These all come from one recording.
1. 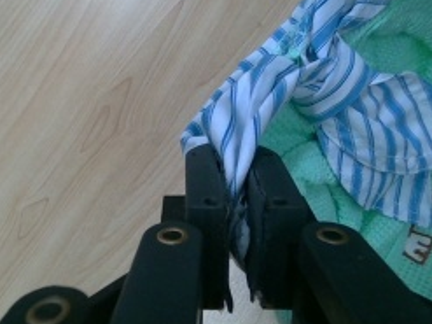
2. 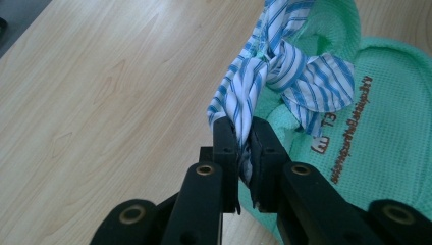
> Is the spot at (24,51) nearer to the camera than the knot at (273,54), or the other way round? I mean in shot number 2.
the knot at (273,54)
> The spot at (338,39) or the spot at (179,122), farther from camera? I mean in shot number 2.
the spot at (179,122)
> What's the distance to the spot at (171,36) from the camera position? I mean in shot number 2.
25 centimetres
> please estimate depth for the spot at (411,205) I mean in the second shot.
15 centimetres
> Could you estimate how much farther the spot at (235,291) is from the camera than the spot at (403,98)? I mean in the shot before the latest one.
9 centimetres
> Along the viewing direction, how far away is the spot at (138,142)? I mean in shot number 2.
21 centimetres
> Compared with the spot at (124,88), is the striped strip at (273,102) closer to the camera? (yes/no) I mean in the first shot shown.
yes
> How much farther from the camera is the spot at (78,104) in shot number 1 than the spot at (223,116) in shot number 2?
16 centimetres
